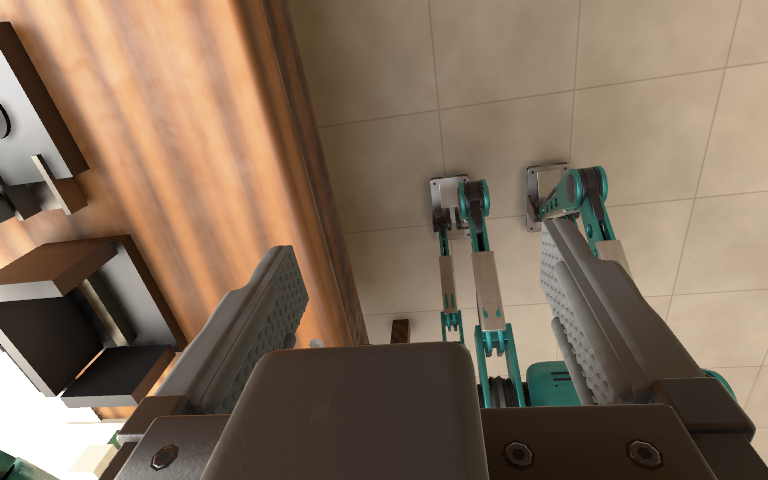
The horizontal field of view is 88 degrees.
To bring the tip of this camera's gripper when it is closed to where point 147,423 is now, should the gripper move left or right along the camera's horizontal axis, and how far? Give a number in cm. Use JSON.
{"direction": "left", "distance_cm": 6.5}

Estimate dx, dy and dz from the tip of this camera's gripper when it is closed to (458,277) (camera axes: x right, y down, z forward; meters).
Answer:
(0.242, 0.119, 1.194)

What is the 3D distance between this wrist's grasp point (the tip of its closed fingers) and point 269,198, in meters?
0.27

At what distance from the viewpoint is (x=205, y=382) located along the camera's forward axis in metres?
0.10

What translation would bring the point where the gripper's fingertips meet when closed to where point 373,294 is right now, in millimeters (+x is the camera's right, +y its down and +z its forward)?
(-50, 187, 1265)

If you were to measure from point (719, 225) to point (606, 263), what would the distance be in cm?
141.0

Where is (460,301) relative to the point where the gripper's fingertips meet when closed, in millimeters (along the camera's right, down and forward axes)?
(258, 209, 1243)

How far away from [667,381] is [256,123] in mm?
351

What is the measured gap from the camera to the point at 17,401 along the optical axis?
0.59 meters

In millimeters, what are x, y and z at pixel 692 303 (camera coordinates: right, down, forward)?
(1025, 211, 1315)

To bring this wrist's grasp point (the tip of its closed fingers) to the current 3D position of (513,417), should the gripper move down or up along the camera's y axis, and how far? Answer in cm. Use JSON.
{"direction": "down", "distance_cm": 2.1}

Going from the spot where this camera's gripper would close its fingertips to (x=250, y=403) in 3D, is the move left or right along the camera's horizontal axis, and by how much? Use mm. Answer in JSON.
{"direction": "left", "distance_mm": 29}

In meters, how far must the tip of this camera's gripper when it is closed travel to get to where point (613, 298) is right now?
0.07

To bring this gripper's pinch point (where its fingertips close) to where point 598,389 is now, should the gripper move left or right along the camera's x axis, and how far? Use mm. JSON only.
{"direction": "right", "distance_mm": 42}

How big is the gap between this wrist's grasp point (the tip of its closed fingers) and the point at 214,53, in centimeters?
28.2

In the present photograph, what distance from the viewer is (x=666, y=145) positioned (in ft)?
3.52

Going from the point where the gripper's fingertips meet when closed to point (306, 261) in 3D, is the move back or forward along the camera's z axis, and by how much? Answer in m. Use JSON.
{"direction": "forward", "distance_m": 0.267}

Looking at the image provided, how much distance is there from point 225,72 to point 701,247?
1422 millimetres

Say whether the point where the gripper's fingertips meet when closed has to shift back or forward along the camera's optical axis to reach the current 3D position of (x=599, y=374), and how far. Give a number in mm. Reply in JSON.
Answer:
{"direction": "back", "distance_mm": 59}

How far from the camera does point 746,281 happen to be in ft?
4.12
